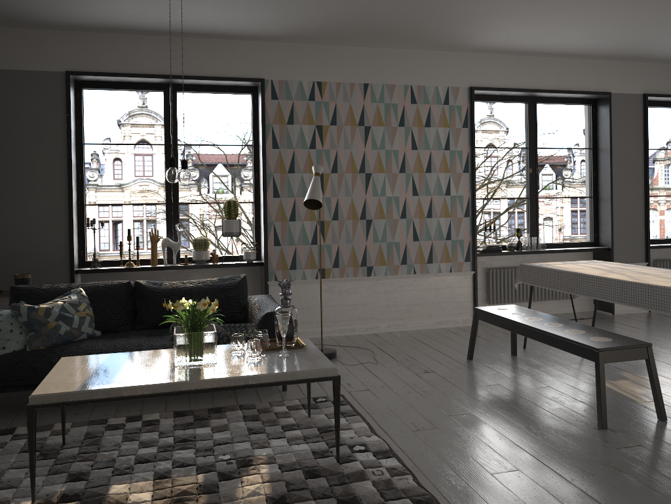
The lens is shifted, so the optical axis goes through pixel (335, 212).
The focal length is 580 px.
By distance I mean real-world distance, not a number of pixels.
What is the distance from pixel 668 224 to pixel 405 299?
151ft

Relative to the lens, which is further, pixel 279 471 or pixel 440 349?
pixel 440 349

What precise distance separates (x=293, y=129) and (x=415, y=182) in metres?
1.44

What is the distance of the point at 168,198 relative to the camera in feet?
18.9

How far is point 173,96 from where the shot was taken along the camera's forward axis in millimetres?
5778

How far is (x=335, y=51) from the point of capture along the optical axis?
6.00m

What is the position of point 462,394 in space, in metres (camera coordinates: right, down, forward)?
(0.89, 1.28, 4.06)

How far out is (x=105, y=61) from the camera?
5.44 metres

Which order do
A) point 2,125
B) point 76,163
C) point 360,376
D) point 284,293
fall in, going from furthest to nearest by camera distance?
point 76,163 → point 2,125 → point 360,376 → point 284,293

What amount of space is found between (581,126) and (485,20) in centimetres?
4137

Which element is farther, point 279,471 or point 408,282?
point 408,282

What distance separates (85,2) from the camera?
4641mm

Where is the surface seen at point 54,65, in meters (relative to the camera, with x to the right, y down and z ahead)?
(-2.58, -1.35, 5.32)

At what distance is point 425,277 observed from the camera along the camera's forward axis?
20.6ft

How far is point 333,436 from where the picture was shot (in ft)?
10.9

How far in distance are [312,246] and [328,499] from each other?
3496 mm

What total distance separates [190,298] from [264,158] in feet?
5.89

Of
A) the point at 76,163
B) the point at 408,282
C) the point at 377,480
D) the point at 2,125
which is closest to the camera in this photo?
the point at 377,480

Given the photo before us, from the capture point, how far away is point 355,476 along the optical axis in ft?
9.16

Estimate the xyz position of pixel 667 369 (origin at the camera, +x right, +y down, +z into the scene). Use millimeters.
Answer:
(2620, 1241, 4577)

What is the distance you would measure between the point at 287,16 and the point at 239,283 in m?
2.34

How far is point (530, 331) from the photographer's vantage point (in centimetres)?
414
